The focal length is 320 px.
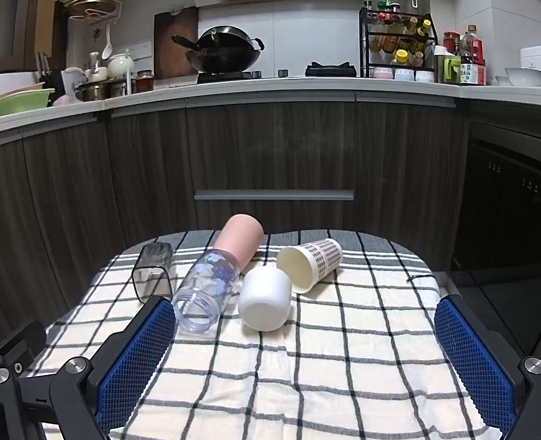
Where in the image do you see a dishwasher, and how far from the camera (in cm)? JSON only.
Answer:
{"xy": [520, 225], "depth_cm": 60.0}

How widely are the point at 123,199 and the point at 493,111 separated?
1.393m

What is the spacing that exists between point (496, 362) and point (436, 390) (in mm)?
264

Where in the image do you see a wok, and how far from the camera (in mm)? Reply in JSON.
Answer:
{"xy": [224, 53], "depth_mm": 1131}

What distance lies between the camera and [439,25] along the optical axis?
3.673 feet

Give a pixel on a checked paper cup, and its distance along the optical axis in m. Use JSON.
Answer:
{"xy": [310, 266], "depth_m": 0.433}

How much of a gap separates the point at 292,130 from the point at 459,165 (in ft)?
1.990

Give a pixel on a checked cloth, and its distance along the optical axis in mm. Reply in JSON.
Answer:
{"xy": [326, 394], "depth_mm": 286}

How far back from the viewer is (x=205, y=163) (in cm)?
111.8

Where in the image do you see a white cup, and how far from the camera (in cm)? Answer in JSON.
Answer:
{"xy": [265, 299], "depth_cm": 36.5}

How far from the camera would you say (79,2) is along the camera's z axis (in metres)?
1.118

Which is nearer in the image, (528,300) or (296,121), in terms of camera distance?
(528,300)

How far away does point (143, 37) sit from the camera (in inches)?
57.35

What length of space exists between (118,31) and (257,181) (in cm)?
132.6

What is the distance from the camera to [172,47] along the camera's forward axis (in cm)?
146.9

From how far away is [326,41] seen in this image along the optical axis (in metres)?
1.369

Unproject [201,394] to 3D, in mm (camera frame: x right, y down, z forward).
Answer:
(-78, 184, 292)

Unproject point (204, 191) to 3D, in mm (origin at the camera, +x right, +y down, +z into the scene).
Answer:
(-250, -107, 1159)

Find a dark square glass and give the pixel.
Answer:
[155, 279]

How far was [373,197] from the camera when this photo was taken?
1.063 m

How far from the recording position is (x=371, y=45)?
1.239 metres

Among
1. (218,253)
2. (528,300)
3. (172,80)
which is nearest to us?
(218,253)

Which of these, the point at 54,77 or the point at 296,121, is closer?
the point at 296,121
